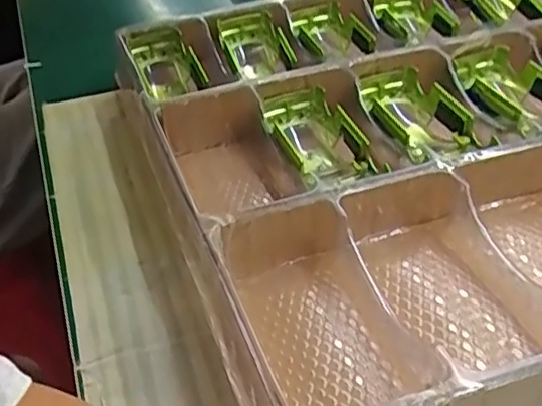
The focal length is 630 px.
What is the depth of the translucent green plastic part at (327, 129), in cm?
46.8
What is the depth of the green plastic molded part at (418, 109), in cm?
48.2
